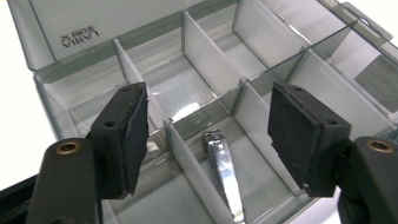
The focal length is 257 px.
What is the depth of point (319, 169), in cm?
7.2
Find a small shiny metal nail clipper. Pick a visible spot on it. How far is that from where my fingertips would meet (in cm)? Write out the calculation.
Where the fingertips would meet: at (215, 107), depth ≈ 11.2 cm
Small shiny metal nail clipper: at (225, 174), depth ≈ 15.0 cm
Ahead = object depth - fingertip depth = 15.0 - 11.2 = 3.8 cm
Right of the fingertips ≈ 0.9 cm
Down from the fingertips ≈ 4.1 cm
Straight-line distance = sqrt(ahead^2 + right^2 + down^2) = sqrt(3.8^2 + 0.9^2 + 4.1^2) = 5.7 cm
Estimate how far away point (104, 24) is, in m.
0.214
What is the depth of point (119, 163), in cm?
6.7
